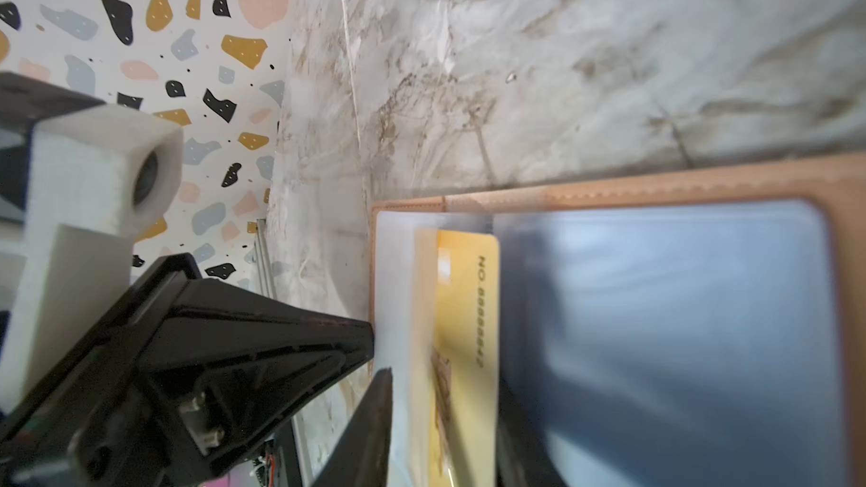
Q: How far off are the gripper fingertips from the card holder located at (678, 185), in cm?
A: 8 cm
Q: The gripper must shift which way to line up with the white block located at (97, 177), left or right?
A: Left
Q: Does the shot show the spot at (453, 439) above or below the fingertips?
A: Below
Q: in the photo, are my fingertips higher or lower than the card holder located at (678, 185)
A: Lower
